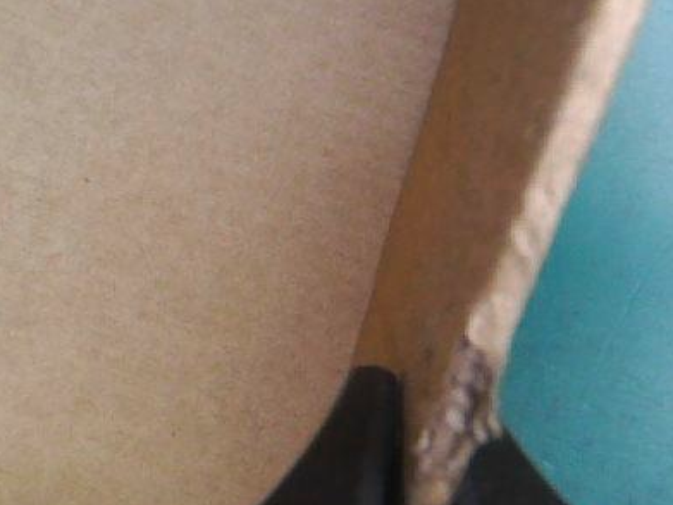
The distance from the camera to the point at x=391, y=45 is 17.0 cm.
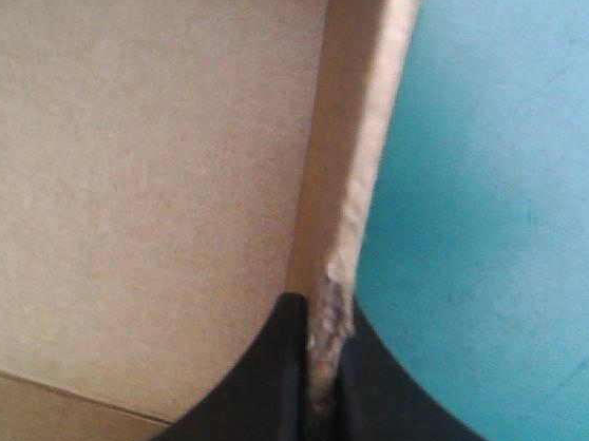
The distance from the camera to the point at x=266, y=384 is 8.2 cm.
